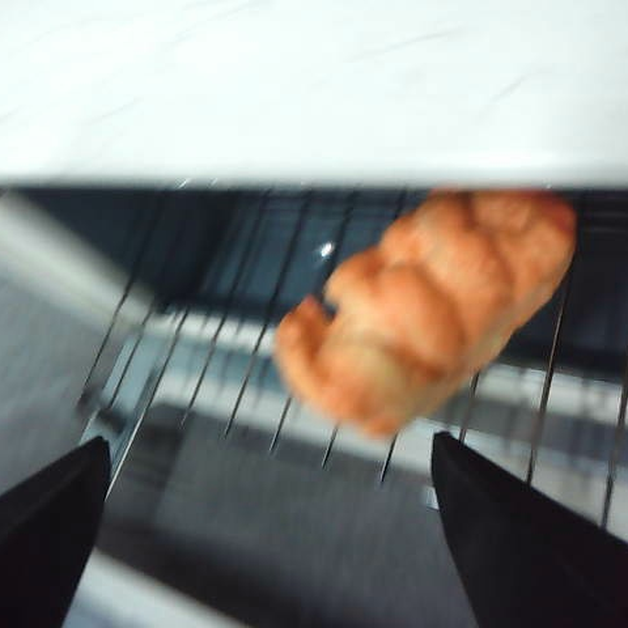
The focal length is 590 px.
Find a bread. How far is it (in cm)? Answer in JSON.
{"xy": [429, 308], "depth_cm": 18.0}
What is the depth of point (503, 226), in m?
0.181
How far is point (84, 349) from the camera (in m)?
0.414
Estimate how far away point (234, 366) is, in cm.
34.9
